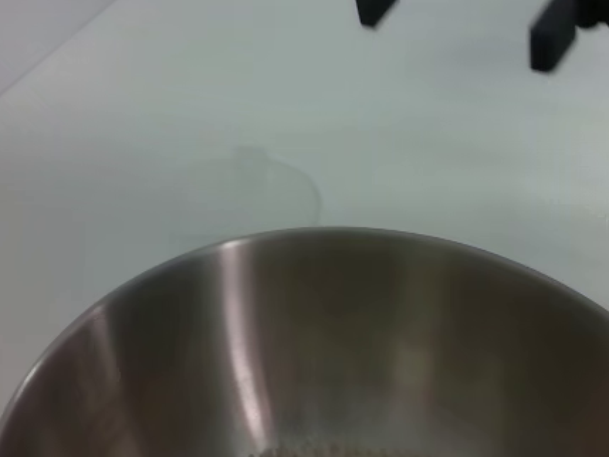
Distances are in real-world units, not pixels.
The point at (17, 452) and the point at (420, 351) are 16.4 centimeters apart.
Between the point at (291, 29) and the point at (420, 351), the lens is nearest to the point at (420, 351).
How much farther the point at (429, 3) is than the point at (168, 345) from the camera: 39.8 centimeters.
